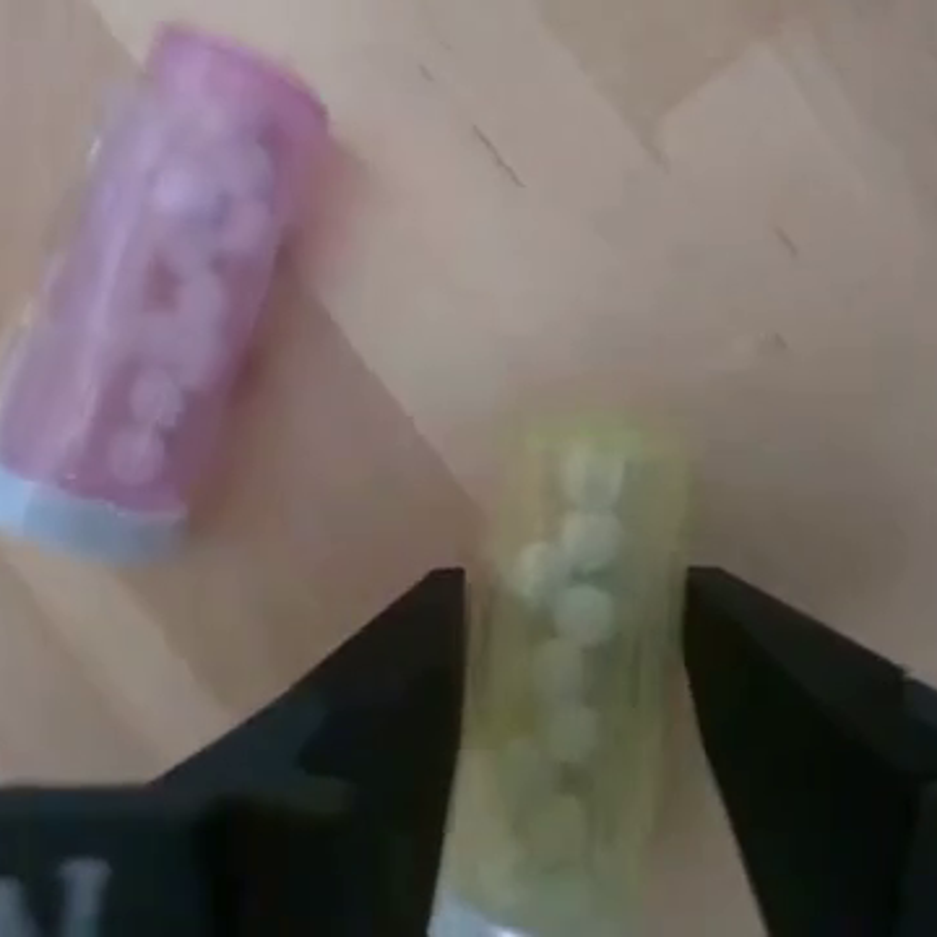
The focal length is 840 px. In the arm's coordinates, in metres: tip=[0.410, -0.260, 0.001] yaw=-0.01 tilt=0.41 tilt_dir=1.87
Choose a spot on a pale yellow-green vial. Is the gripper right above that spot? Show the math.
Pale yellow-green vial: pixel (571, 649)
Spot straight below the gripper: (576, 610)
Gap right in the picture ~ 0.000 m
Gap up in the picture ~ -0.003 m
Picture right, in the arm's axes = (cos(yaw), sin(yaw)) = (cos(-0.01), sin(-0.01)) = (1.000, -0.010)
Picture up, in the arm's axes = (-sin(yaw), cos(yaw)) = (0.010, 1.000)
Move = gap right * picture right + gap up * picture up = 0.000 * (1.000, -0.010) + (-0.003) * (0.010, 1.000) = (0.000, -0.003) m
Goal = tip + move = (0.410, -0.260) + (0.000, -0.003) = (0.410, -0.263) m
Distance to move = sqrt(0.000**2 + (-0.003)**2) = 0.003 m
Lined up (within 0.02 m)? 0.003 < 0.02, so yes
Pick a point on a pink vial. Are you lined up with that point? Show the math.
Pink vial: pixel (147, 329)
Spot straight below the gripper: (576, 610)
Gap right in the picture ~ -0.045 m
Gap up in the picture ~ 0.033 m
Picture right, in the arm's axes = (cos(yaw), sin(yaw)) = (cos(-0.01), sin(-0.01)) = (1.000, -0.010)
Picture up, in the arm's axes = (-sin(yaw), cos(yaw)) = (0.010, 1.000)
Move = gap right * picture right + gap up * picture up = -0.045 * (1.000, -0.010) + 0.033 * (0.010, 1.000) = (-0.045, 0.033) m
Goal = tip + move = (0.410, -0.260) + (-0.045, 0.033) = (0.365, -0.227) m
Distance to move = sqrt((-0.045)**2 + 0.033**2) = 0.056 m
Lined up (within 0.02 m)? 0.056 >= 0.02, so no
